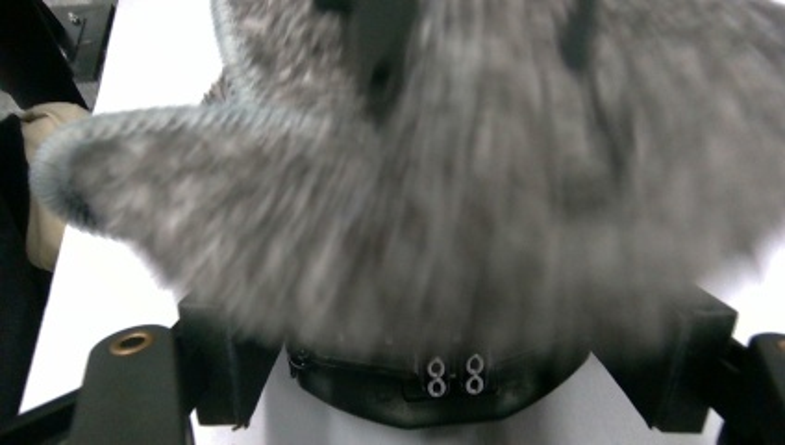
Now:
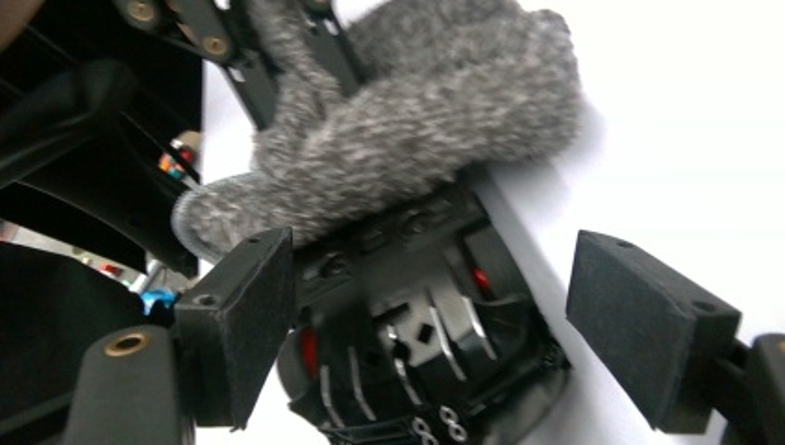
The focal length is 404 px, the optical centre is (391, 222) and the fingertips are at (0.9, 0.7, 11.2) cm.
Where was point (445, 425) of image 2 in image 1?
[465, 373]
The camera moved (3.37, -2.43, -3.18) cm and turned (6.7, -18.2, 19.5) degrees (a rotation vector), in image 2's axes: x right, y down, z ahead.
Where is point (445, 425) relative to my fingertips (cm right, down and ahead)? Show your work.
In image 1: (465, 373)
Lens distortion: small
With the camera's turn undone = (465, 373) rotated by (-6.7, 18.2, -19.5) degrees = (685, 391)
Disparity in x = 685 - 445 = 240 px
Pixels from centre = 685 - 391 = 294 px
Depth = (focal length * move right - pixels from centre * move ahead) / disparity = (404 * 3.37 - 294 * (-3.18)) / 240 = (1361.48 - (-934.92)) / 240 = 2296.4 / 240 = 9.6 cm
Right of the camera = (x - centre x) * depth / focal length = (445 - 391) * 9.6 / 404 = 1.3 cm
Down from the camera = (y - centre y) * depth / focal length = (425 - 222) * 9.6 / 404 = 4.8 cm
Offset = (right, down, depth) - fingertips = (1.3, 4.8, 9.6) - (0.9, 0.7, 11.2) = (0.4, 4.1, -1.6) cm
Between the fingers? no
